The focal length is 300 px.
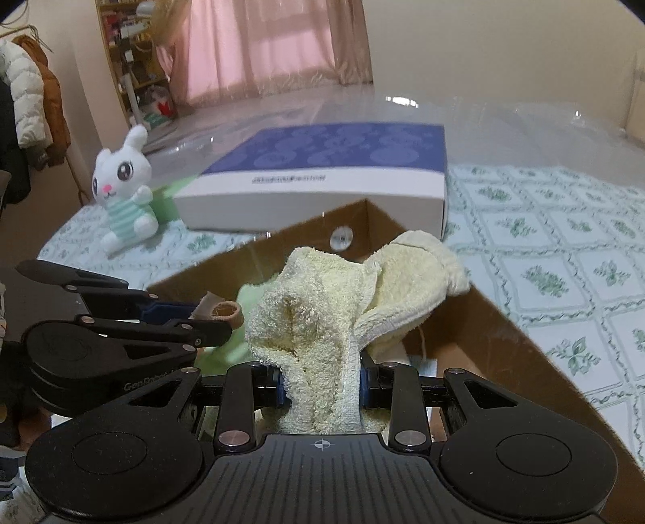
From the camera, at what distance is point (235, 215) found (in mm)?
363

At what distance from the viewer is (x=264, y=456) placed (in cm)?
5.2

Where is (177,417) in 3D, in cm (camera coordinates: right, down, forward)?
(-3.4, 3.3, 6.0)

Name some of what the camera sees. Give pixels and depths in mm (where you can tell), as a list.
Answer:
- hair tie (228, 312)
- cream terry towel (323, 319): 108 mm

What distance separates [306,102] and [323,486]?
1357 mm

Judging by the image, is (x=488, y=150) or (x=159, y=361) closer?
(x=159, y=361)

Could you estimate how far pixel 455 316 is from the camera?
196 mm

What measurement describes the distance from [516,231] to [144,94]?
2.140m

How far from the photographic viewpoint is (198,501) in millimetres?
38

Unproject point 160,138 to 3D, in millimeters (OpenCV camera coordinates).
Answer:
(-810, -705, 1242)

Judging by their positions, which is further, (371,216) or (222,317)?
(371,216)

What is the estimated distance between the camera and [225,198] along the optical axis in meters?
0.352

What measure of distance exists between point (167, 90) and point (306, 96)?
3.688 feet

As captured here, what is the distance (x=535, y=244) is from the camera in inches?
10.46

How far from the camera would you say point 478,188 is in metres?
0.370

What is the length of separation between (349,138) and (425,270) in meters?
0.340

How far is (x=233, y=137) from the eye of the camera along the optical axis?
2.586ft
